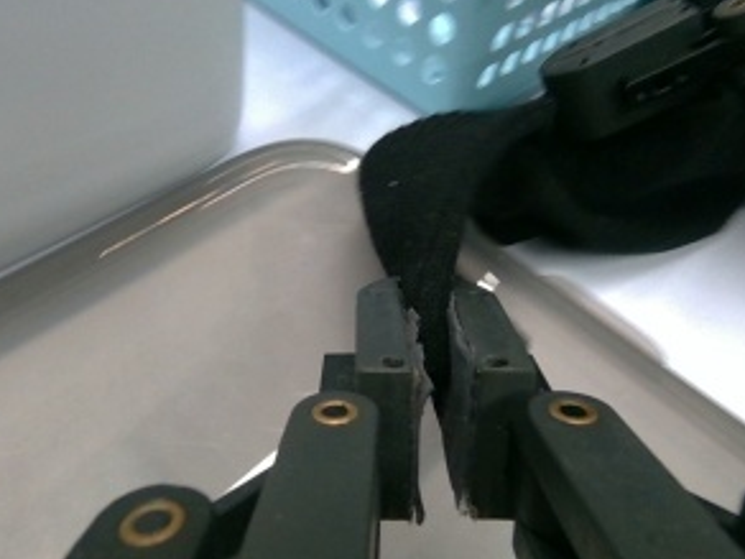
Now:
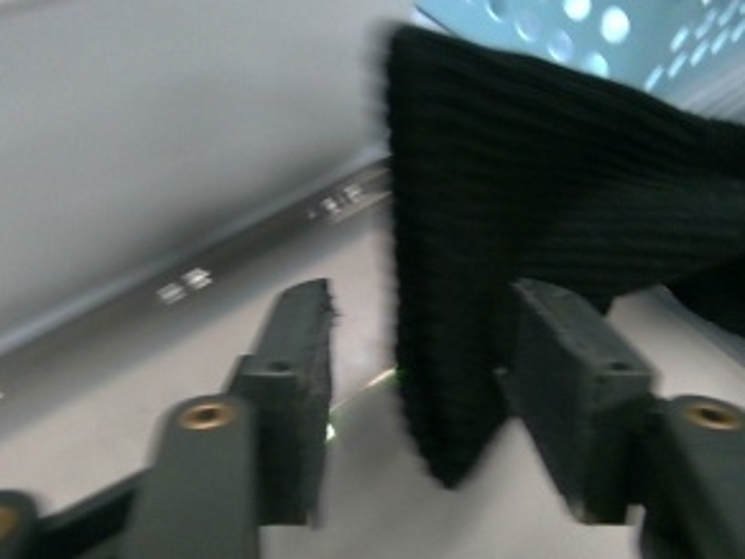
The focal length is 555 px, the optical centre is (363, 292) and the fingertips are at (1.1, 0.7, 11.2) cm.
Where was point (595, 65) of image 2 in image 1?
[430, 68]
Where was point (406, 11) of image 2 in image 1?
[245, 8]
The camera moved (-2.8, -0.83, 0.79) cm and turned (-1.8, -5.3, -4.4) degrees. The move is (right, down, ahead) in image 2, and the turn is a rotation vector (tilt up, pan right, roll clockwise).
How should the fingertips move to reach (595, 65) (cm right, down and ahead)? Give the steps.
In image 1: (430, 68)
Lens distortion: small
Corrected for the turn = (430, 68) rotated by (1.8, 5.3, 4.4) degrees = (502, 51)
Parallax in x = 502 - 595 = -93 px
Pixels from centre = 502 - 363 = 139 px
Depth = (focal length * move right - pixels from centre * move ahead) / parallax = (555 * (-2.8) - 139 * 0.79) / (-93) = (-1554 - 109.81) / (-93) = -1663.81 / (-93) = 17.9 cm
Right of the camera = (x - centre x) * depth / focal length = (595 - 363) * 17.9 / 555 = 7.5 cm
Down from the camera = (y - centre y) * depth / focal length = (65 - 292) * 17.9 / 555 = -7.3 cm
From the fingertips = (right, down, depth) - fingertips = (7.5, -7.3, 17.9) - (1.1, 0.7, 11.2) = (6.4, -8.0, 6.7) cm
Between the fingers? no
